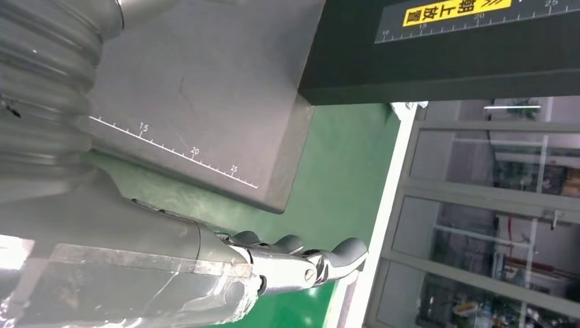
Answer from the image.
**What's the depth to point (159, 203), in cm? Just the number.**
27.1

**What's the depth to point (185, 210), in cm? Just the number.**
29.1

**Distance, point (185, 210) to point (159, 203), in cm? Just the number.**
2.8

